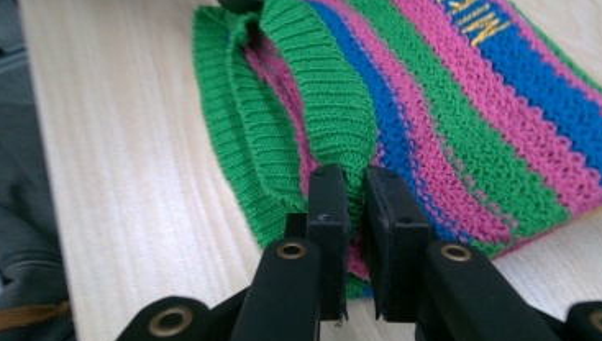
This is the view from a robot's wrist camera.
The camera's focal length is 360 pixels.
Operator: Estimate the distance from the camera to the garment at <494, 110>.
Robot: About 10.4 cm.
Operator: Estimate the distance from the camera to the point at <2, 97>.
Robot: About 100.8 cm.
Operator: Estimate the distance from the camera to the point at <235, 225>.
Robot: About 13.4 cm.
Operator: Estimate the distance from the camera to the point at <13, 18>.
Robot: About 113.6 cm.
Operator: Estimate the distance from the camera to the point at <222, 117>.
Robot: About 14.0 cm.
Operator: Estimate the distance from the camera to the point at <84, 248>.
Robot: About 13.7 cm.
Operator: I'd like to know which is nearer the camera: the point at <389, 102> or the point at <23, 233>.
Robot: The point at <389, 102> is closest.
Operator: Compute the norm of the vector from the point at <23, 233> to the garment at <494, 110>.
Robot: Around 28.0 cm.
